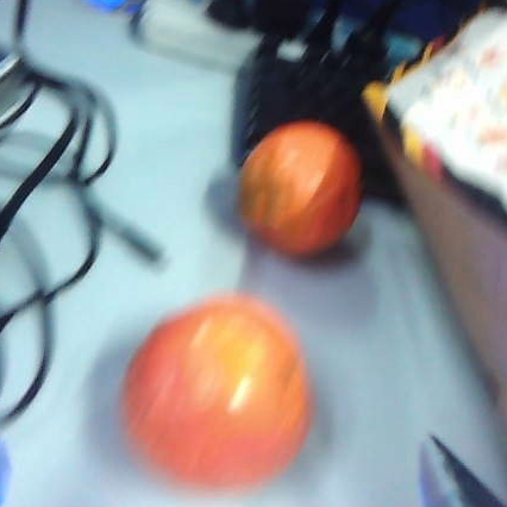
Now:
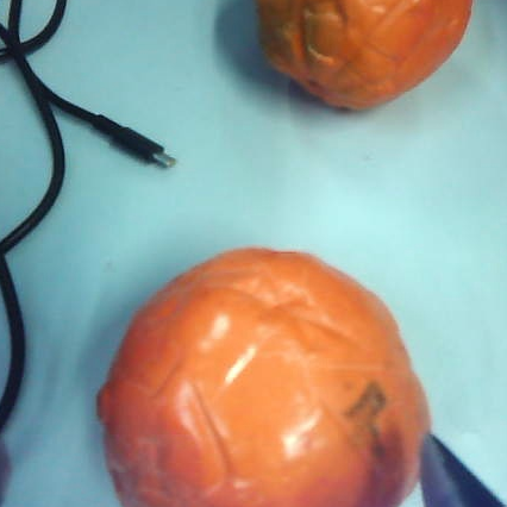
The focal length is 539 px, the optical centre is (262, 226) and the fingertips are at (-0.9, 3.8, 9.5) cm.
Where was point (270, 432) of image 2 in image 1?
[237, 373]
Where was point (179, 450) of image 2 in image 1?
[184, 380]
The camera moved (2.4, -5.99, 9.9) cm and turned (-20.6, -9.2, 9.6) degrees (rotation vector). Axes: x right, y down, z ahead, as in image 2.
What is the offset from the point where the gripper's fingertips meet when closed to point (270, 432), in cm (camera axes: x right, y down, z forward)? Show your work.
In image 1: (237, 373)
Lens distortion: small
With the camera's turn undone = (237, 373) rotated by (20.6, 9.2, -9.6) degrees = (332, 171)
Parallax in y = 171 - 432 = -261 px
Pixels from centre = 171 - 226 = -55 px
Depth = (focal length × move down - pixels from centre × move ahead) / parallax = (539 × (-5.99) - (-55) × 9.9) / (-261) = (-3228.61 - (-544.5)) / (-261) = -2684.11 / (-261) = 10.3 cm
Right of the camera = (x - centre x) × depth / focal length = (270 - 262) × 10.3 / 539 = 0.2 cm
Down from the camera = (y - centre y) × depth / focal length = (432 - 226) × 10.3 / 539 = 3.9 cm
From the fingertips = (right, down, depth) - fingertips = (0.2, 3.9, 10.3) - (-0.9, 3.8, 9.5) = (1.1, 0.1, 0.8) cm
Between the fingers? maybe
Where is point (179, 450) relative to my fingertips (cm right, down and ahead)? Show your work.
In image 1: (184, 380)
Lens distortion: small
With the camera's turn undone = (184, 380) rotated by (20.6, 9.2, -9.6) degrees = (282, 185)
Parallax in y = 185 - 450 = -265 px
Pixels from centre = 185 - 226 = -41 px
Depth = (focal length × move down - pixels from centre × move ahead) / parallax = (539 × (-5.99) - (-41) × 9.9) / (-265) = (-3228.61 - (-405.9)) / (-265) = -2822.71 / (-265) = 10.7 cm
Right of the camera = (x - centre x) × depth / focal length = (179 - 262) × 10.7 / 539 = -1.6 cm
Down from the camera = (y - centre y) × depth / focal length = (450 - 226) × 10.7 / 539 = 4.4 cm
From the fingertips = (right, down, depth) - fingertips = (-1.6, 4.4, 10.7) - (-0.9, 3.8, 9.5) = (-0.7, 0.6, 1.2) cm
Between the fingers? maybe
